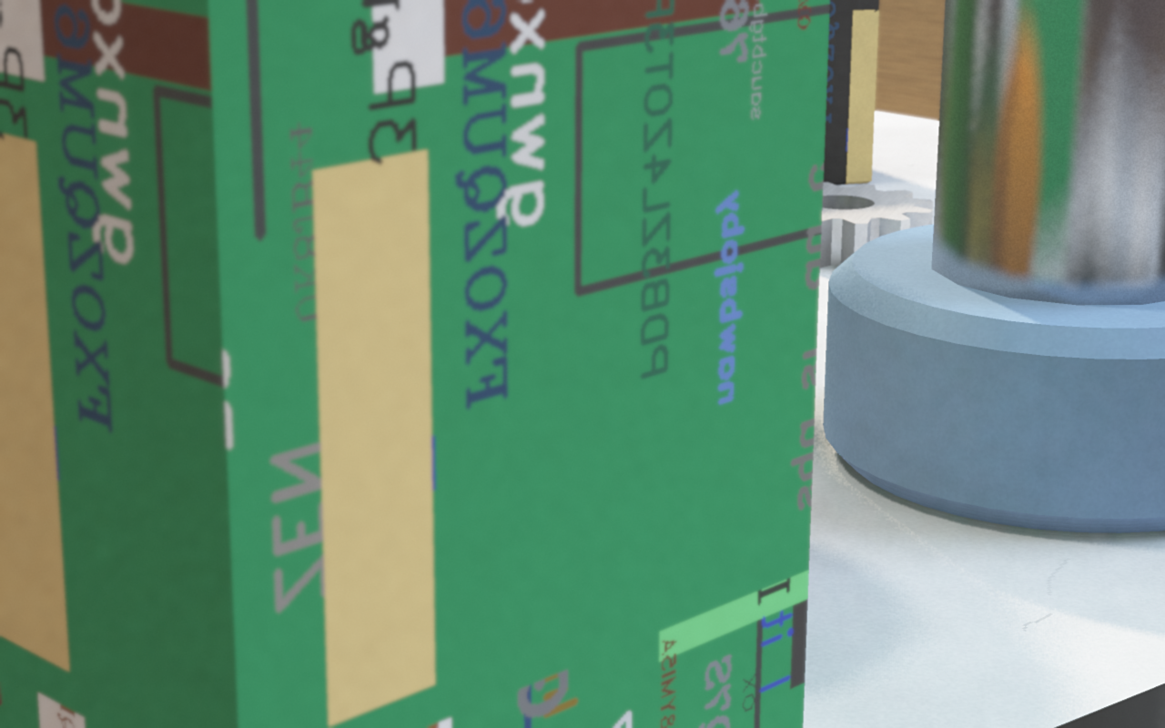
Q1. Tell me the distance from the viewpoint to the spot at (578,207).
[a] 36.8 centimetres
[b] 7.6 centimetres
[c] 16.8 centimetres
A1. [c] 16.8 centimetres

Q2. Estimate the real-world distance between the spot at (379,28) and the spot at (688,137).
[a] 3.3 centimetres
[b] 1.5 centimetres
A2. [a] 3.3 centimetres

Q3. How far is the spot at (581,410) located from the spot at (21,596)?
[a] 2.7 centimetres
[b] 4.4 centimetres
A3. [b] 4.4 centimetres

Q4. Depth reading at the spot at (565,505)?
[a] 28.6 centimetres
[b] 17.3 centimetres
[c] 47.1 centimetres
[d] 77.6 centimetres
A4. [b] 17.3 centimetres

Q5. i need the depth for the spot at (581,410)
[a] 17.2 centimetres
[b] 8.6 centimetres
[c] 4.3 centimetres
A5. [a] 17.2 centimetres

